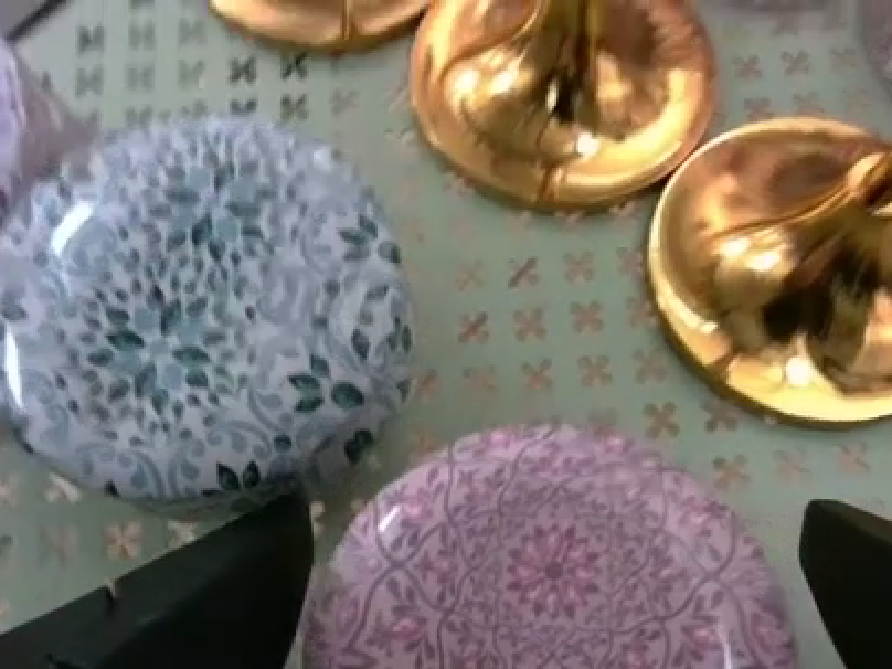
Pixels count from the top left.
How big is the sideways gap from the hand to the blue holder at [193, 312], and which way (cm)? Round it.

Close to 5 centimeters to the left.

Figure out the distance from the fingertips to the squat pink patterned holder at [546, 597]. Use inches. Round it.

The gap is 1 inch.

